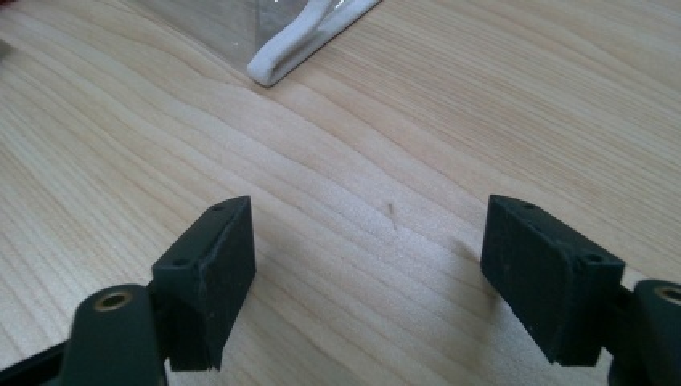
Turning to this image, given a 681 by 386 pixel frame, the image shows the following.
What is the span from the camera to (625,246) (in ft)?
0.36

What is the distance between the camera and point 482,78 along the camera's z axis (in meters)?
0.15

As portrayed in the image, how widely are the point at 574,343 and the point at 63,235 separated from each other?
13.7 cm

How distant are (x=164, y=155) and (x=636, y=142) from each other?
6.86 inches

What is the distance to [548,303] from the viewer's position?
0.07m

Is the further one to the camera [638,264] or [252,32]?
[252,32]

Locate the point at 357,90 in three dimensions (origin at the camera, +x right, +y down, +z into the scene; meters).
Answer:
(0.007, -0.041, 0.141)

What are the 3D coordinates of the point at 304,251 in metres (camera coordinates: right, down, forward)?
(-0.011, 0.018, 0.107)

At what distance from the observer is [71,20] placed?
162mm

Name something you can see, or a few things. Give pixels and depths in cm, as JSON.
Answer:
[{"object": "table", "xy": [400, 121], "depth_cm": 13.4}]

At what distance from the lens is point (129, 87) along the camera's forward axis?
14.0 centimetres

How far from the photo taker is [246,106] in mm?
136

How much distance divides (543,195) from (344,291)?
75 millimetres

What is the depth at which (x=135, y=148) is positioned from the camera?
0.12m

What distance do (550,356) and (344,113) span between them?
0.330 feet

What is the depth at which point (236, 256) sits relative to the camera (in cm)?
7.6

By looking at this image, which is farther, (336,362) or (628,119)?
(628,119)

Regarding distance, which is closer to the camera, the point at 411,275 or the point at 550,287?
the point at 550,287
